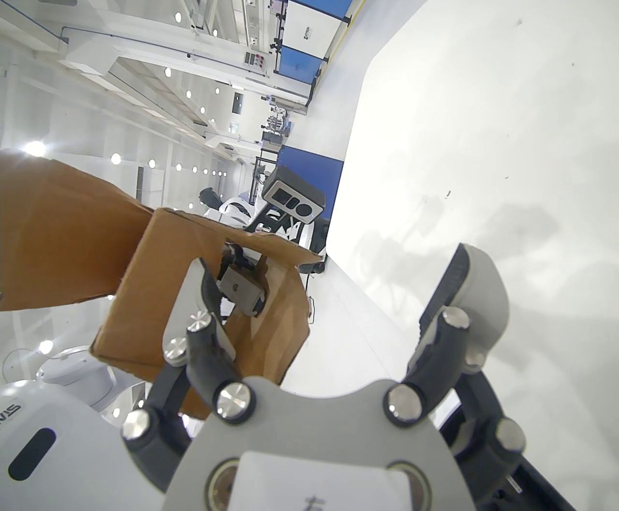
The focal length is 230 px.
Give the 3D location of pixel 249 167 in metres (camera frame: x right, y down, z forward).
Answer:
(-1.871, -2.215, 6.385)

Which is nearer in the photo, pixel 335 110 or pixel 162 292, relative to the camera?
pixel 162 292

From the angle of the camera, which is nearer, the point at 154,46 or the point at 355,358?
the point at 355,358

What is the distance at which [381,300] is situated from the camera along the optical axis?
41.3 centimetres

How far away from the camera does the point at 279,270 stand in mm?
160

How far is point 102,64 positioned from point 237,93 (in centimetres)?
315.7

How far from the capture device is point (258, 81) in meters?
4.759

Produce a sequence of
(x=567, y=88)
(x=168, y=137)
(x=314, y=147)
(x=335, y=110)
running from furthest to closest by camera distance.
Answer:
(x=168, y=137) > (x=314, y=147) > (x=335, y=110) > (x=567, y=88)

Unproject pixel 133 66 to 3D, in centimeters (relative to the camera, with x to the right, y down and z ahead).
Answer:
(-367.6, -360.5, 425.7)

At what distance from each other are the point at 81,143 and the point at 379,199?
567.5cm

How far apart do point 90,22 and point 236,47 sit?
7.904 ft

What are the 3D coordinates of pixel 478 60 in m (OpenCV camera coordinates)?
(0.216, -0.254, 0.302)

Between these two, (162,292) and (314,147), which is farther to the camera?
(314,147)

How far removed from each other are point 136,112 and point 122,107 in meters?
0.385

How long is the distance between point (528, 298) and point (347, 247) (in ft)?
1.315

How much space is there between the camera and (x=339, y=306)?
241.9 cm

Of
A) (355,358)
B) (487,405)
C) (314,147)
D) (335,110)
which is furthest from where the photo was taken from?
(314,147)

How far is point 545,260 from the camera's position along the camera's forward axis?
19.6cm

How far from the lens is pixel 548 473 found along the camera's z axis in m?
0.159

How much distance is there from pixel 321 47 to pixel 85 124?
453.5 centimetres

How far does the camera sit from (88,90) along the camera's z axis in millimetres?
3696

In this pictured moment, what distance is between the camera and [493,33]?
28.4cm

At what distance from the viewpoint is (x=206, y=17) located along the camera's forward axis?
4.500 m
